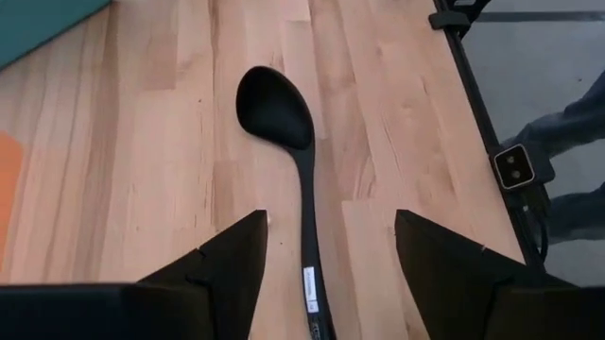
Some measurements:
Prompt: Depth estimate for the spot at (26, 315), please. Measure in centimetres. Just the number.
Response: 4

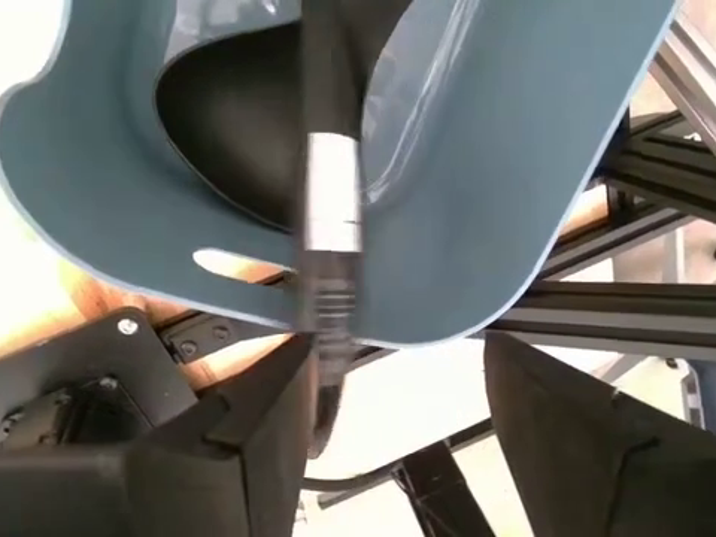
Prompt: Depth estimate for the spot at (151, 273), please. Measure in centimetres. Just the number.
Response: 16

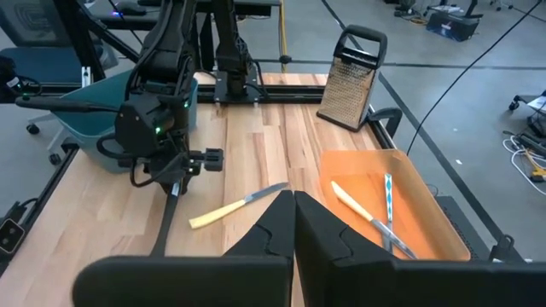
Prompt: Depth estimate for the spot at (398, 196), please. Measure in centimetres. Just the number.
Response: 58

